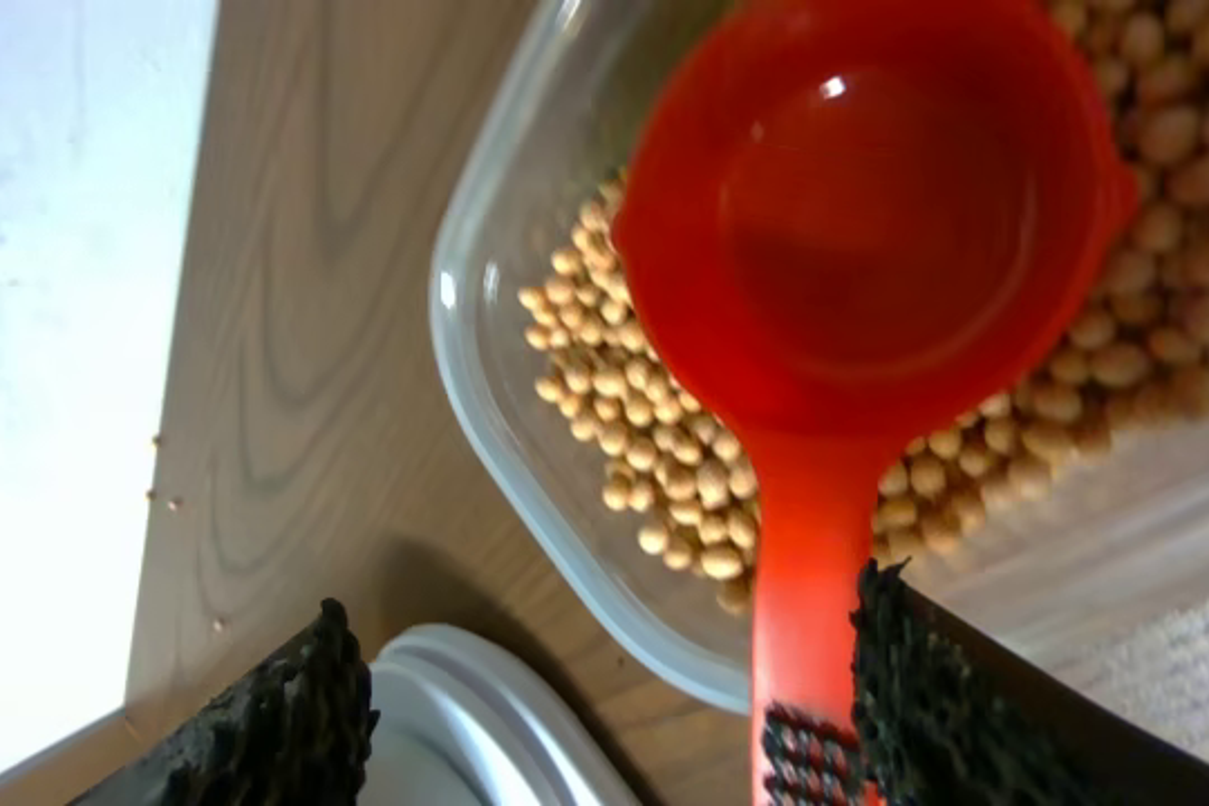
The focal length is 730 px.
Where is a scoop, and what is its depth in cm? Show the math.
Pixel: (883, 191)
Opposite edges: (616, 220), (967, 409)
Size in the image = √((967 - 616)² + (409 - 220)²) = 399 px
Real size ≈ 5.9 cm
Distance from the camera = focal length · real size / size in the image = 730 · 5.9 / 399 = 10.8 cm
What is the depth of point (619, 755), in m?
0.279
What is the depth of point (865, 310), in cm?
11.4
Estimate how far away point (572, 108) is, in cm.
12.7
